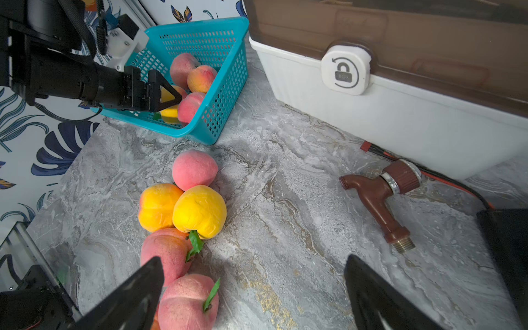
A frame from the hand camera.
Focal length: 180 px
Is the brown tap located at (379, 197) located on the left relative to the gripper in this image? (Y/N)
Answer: N
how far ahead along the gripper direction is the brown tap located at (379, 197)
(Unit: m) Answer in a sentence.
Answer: Measured along the approach axis, the fingertips are short of the brown tap located at (379, 197) by 0.134 meters.
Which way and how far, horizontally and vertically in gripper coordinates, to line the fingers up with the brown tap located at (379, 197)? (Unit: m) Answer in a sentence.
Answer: Aligning the claw with the brown tap located at (379, 197) in the gripper frame takes 0.160 meters to the right and 0.058 meters down.
